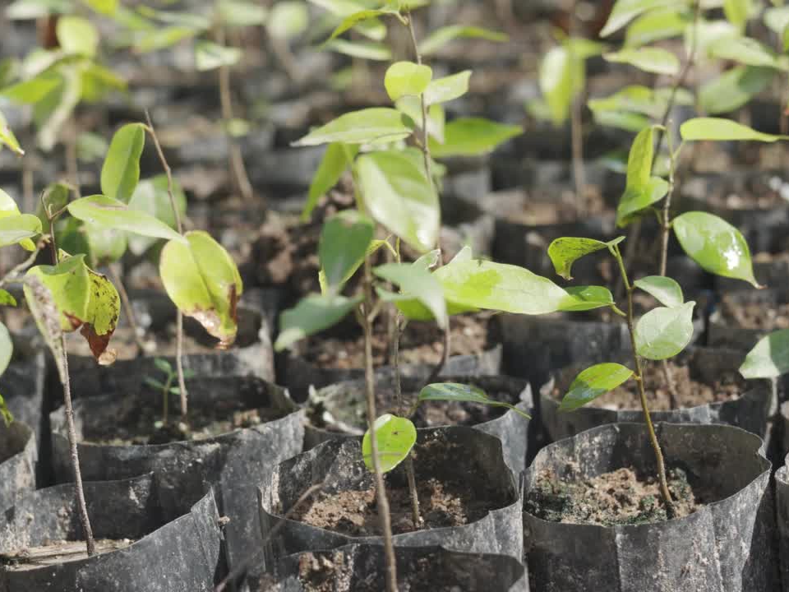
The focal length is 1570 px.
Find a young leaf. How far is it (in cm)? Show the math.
Pixel: (463, 395)
Endpoints: (423, 388), (530, 416)
Size in pixels = sqrt((530 - 423)**2 + (416 - 388)**2) = 111 px
True size ~ 4.7 cm
Depth = focal length * true size / size in pixels = 1570 * 4.7 / 111 = 66.5 cm
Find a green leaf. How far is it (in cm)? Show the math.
Pixel: (203, 282)
Endpoints: (180, 239), (233, 340)
Size in pixels = sqrt((233 - 180)**2 + (340 - 239)**2) = 114 px
True size ~ 4.5 cm
Depth = focal length * true size / size in pixels = 1570 * 4.5 / 114 = 62.0 cm
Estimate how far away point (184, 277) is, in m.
0.624
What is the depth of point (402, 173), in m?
0.545
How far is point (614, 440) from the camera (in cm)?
72.2
